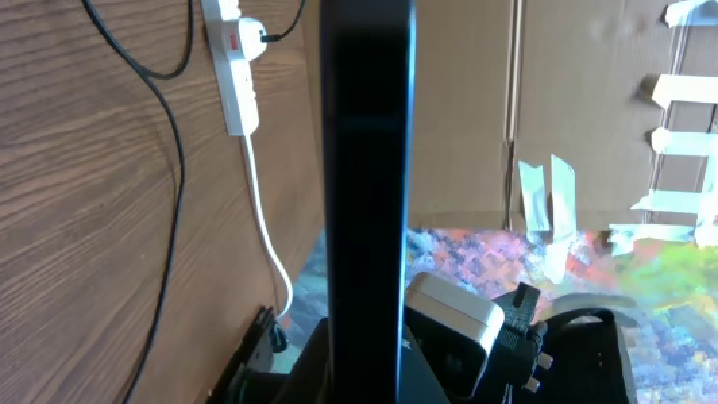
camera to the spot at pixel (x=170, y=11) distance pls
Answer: 46.9 centimeters
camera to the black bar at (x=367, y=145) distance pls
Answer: 4.9 centimeters
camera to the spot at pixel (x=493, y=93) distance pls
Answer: 90.2 centimeters
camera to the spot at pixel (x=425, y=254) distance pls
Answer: 109.9 centimeters
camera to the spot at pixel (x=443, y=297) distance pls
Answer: 18.6 centimeters
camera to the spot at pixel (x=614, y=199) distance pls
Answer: 95.4 centimeters
